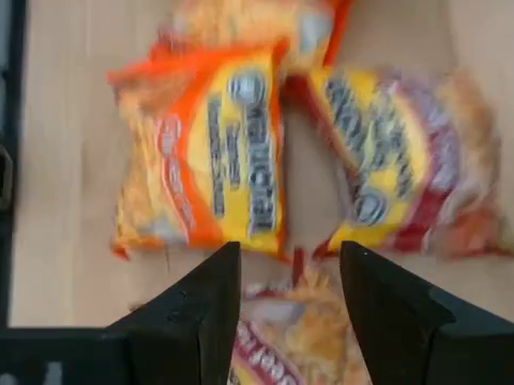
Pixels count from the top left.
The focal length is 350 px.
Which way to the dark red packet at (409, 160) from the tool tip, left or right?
Right.

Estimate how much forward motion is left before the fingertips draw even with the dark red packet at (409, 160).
65 millimeters.

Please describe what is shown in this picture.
Several colourful, shiny packets in orange, yellow and dark red lie on a light beige surface, with two black gripper fingers reaching in from the bottom edge.

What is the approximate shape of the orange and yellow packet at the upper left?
Roughly rectangular

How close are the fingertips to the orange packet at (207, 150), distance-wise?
99 millimeters.

